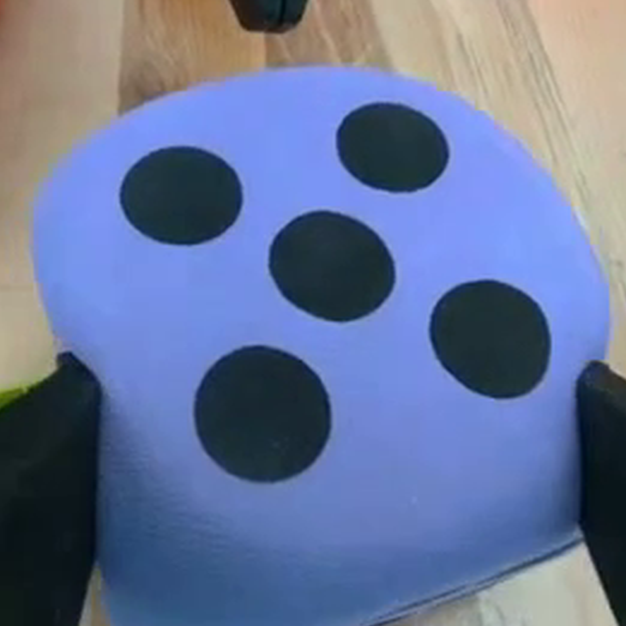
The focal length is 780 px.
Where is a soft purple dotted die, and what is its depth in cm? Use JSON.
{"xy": [324, 339], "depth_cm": 9.8}
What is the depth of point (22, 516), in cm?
7.4
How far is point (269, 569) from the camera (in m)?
0.09
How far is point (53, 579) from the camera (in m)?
0.08
